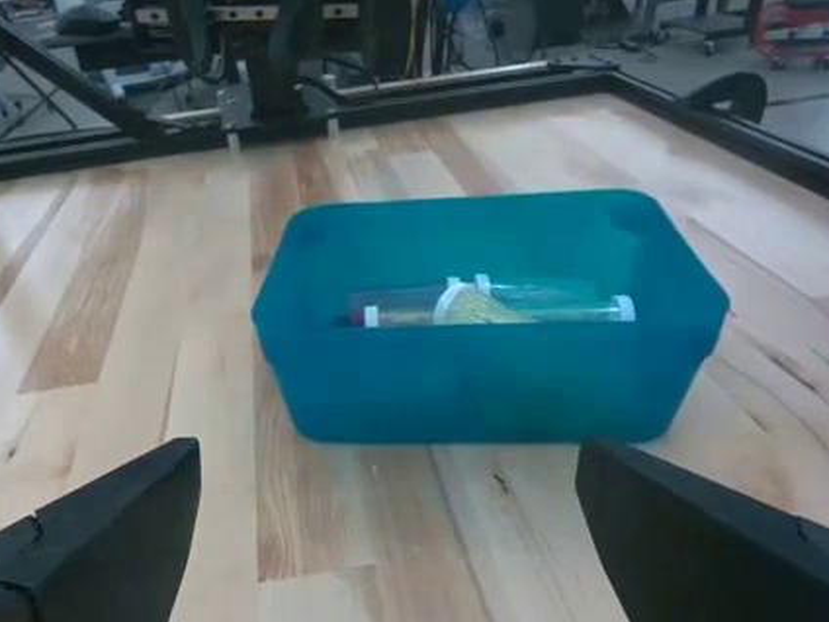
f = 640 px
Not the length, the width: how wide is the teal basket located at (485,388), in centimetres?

18.0 cm

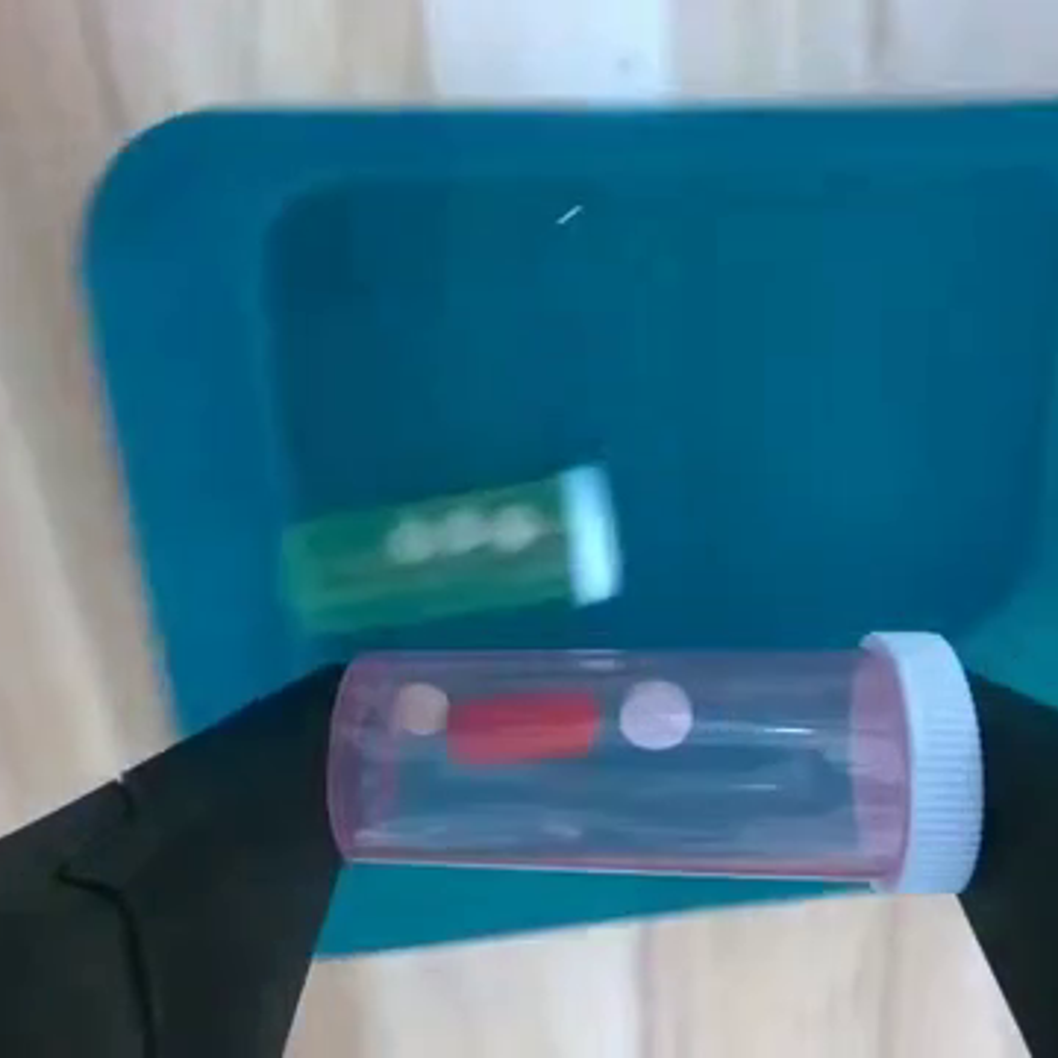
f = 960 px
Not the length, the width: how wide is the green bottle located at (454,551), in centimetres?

2.4 cm

